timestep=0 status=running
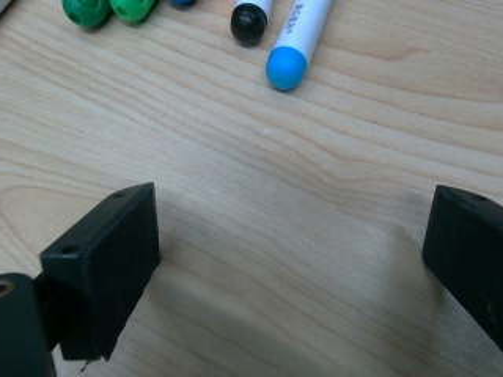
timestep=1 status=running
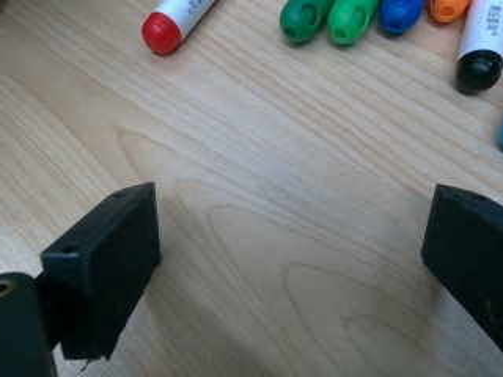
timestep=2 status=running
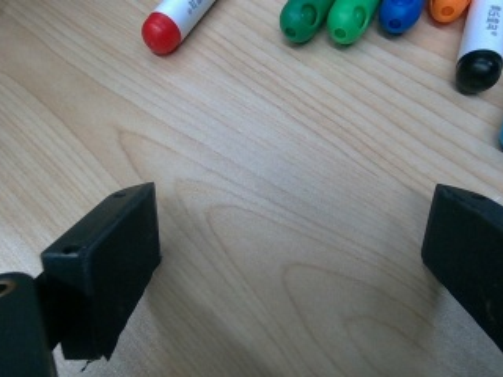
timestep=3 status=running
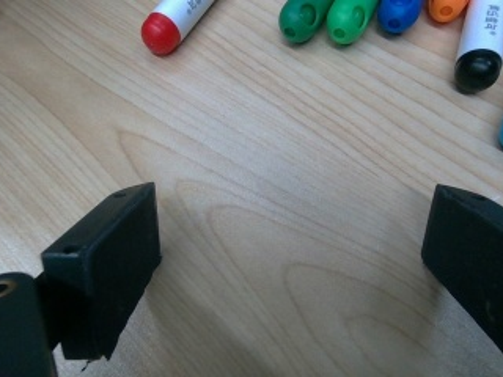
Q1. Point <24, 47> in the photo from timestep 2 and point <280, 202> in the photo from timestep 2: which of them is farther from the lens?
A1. Point <24, 47> in the photo from timestep 2.

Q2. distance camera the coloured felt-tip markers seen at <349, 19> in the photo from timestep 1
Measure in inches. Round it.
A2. 5 in.

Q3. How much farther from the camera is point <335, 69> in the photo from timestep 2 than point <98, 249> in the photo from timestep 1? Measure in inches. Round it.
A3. 3 in.

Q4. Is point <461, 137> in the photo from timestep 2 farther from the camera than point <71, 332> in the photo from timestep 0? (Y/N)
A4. Y.

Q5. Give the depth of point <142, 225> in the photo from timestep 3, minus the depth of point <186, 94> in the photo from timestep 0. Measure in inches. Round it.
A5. -2 in.

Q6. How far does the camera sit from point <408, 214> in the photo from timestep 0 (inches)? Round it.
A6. 4 in.

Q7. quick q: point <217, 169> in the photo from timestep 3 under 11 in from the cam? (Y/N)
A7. Y.

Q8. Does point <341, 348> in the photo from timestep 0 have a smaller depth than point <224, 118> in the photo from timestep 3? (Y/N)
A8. Y.

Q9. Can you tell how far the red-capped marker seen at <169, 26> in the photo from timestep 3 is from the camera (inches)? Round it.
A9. 5 in.

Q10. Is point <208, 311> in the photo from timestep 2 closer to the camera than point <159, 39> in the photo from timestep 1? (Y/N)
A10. Y.

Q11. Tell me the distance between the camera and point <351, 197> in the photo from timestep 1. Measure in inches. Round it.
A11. 4 in.

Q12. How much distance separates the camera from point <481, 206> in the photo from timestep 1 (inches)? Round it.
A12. 3 in.

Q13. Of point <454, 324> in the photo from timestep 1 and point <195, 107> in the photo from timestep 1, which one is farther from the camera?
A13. Point <195, 107> in the photo from timestep 1.

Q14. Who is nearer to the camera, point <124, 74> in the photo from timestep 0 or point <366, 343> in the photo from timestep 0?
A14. Point <366, 343> in the photo from timestep 0.

